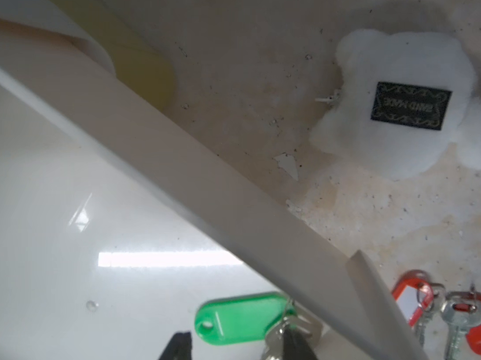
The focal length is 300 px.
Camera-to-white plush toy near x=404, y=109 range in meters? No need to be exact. I'd say 0.14 m.
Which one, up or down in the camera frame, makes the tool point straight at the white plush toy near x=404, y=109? Move the hand up.
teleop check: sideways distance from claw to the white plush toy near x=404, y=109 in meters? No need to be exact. 0.08 m right or so.
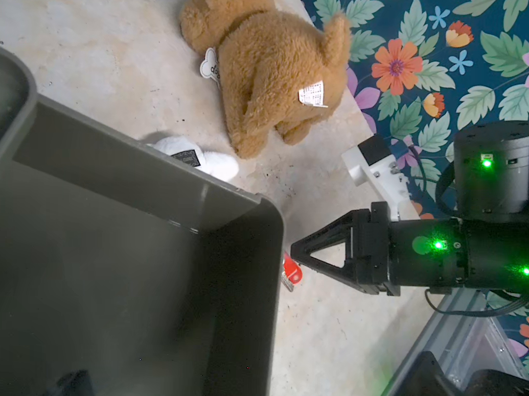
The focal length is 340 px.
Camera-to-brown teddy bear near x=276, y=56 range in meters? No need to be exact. I'd say 0.35 m.
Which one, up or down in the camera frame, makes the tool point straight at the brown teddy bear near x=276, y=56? Move the hand up.
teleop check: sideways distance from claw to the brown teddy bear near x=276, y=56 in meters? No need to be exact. 0.02 m right or so.
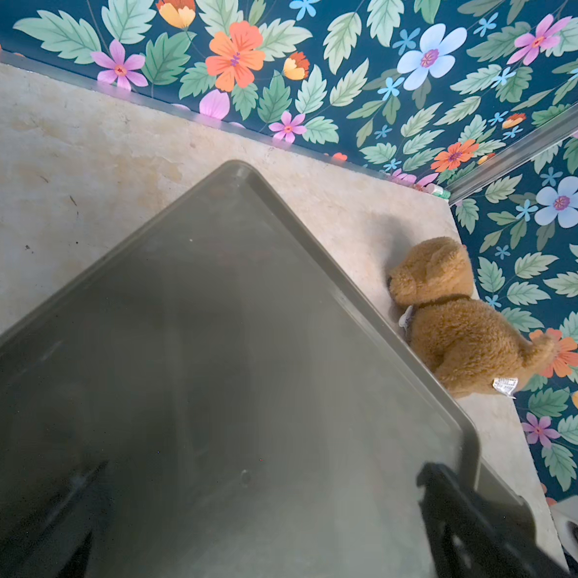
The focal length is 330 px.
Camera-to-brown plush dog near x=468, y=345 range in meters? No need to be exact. I'd say 0.43 m.
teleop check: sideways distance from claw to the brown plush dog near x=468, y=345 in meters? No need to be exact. 0.26 m right or so.
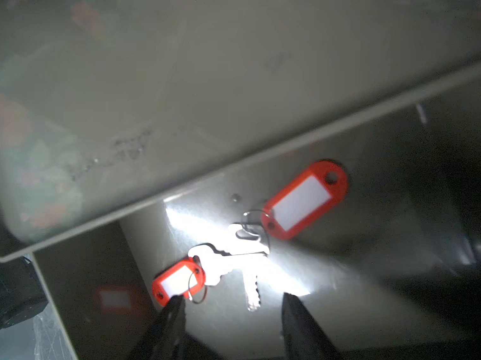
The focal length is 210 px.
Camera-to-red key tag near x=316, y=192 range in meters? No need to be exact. I'd say 0.11 m.
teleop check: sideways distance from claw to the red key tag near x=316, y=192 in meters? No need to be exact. 0.04 m right or so.
